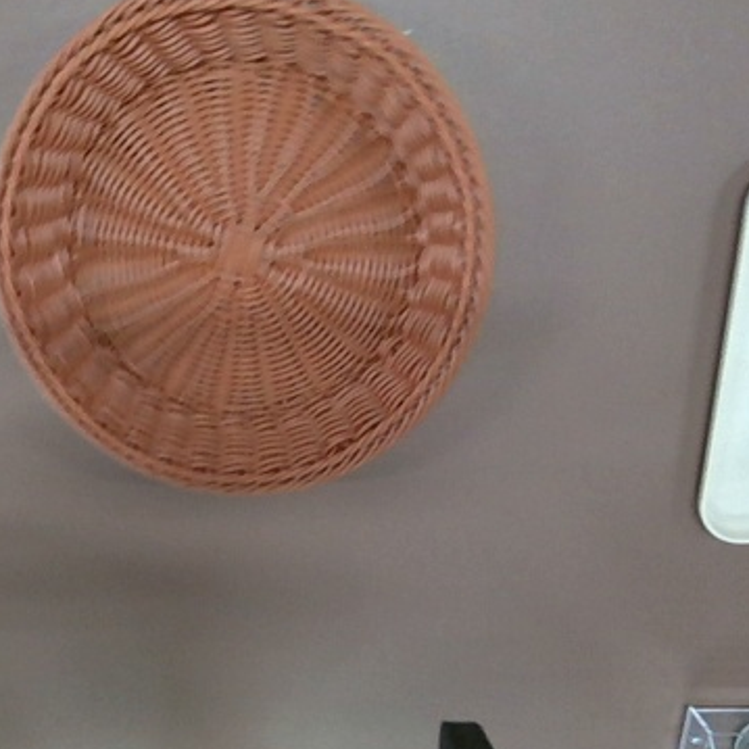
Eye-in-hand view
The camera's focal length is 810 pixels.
(1) If the robot kept only the right half of the image, would the basket weave still be visible?
[A] no
[B] yes
Solution: A
(2) To slide the basket weave away from the centre of the photo, which side of it should I push, left or right?
[A] right
[B] left
Solution: A
